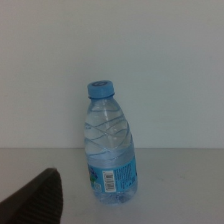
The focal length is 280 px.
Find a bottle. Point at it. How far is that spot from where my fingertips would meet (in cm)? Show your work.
Where the fingertips would meet: at (145, 189), depth: about 11.9 cm
Bottle: at (111, 143), depth: about 36.6 cm
Ahead = object depth - fingertip depth = 36.6 - 11.9 = 24.7 cm
Right of the fingertips: about -3.0 cm
Down from the fingertips: about 0.7 cm
Distance = sqrt(ahead^2 + right^2 + down^2) = sqrt(24.7^2 + (-3.0)^2 + 0.7^2) = 24.9 cm
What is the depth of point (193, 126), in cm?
49.8
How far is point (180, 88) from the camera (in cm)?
47.0
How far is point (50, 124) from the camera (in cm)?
53.7
